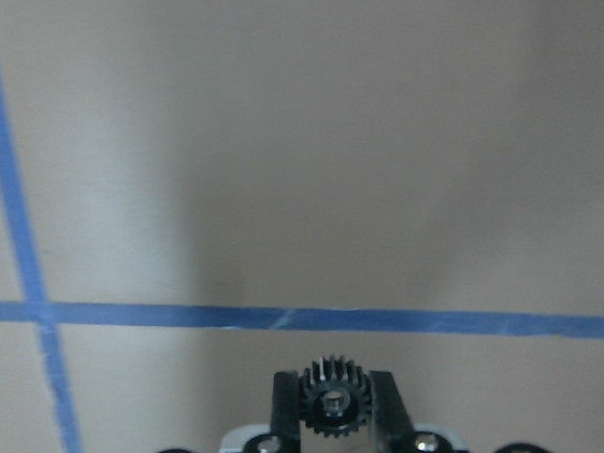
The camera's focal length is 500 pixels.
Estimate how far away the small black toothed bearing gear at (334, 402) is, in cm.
14.4
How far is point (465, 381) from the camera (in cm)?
20.7
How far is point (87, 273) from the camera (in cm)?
20.9
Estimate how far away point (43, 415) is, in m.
0.232
